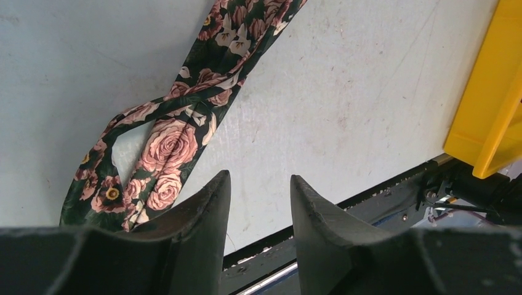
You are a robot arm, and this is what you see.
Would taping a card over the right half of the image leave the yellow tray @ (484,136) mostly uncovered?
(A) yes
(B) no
B
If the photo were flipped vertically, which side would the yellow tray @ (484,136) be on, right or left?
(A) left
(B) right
B
